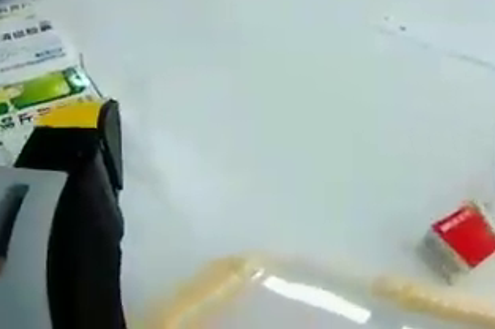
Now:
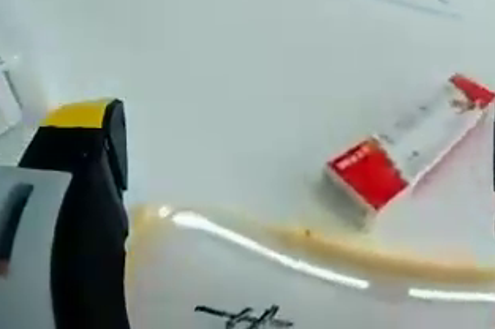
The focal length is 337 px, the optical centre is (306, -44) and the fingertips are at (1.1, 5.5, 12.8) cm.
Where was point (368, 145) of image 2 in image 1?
[469, 209]
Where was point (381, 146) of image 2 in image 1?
[481, 210]
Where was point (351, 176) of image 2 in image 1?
[452, 237]
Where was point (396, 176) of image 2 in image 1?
[492, 237]
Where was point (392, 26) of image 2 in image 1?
[489, 91]
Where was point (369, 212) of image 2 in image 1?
[462, 269]
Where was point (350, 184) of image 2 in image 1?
[450, 244]
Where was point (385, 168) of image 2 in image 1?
[483, 230]
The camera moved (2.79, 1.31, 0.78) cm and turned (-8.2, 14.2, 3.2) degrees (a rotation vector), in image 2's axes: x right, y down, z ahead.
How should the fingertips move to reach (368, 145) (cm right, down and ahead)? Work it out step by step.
Same point in image 1: (469, 209)
Lens distortion: too large to triangulate
Estimated depth ≈ 17.3 cm
Right of the camera ≈ 3.6 cm
Down from the camera ≈ 11.1 cm
From the fingertips = (right, down, depth) - fingertips = (3.6, 11.1, 17.3) - (1.1, 5.5, 12.8) = (2.5, 5.6, 4.5) cm
Between the fingers? no
